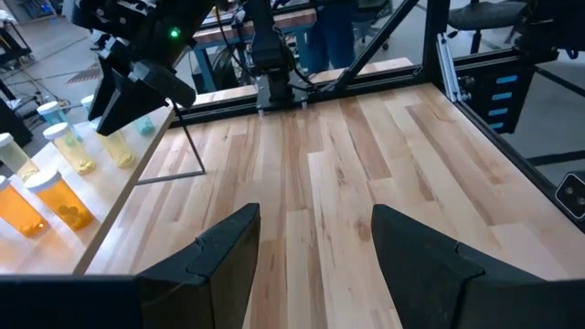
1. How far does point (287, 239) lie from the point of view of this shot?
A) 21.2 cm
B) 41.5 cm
B) 41.5 cm
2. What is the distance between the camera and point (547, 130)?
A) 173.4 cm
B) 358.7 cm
A) 173.4 cm
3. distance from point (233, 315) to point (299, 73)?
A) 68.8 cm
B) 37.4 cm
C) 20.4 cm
A) 68.8 cm
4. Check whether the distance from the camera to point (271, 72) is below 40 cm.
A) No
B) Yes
A) No
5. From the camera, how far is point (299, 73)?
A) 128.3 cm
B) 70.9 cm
B) 70.9 cm
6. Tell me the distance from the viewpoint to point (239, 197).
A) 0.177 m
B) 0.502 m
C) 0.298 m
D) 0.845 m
B) 0.502 m
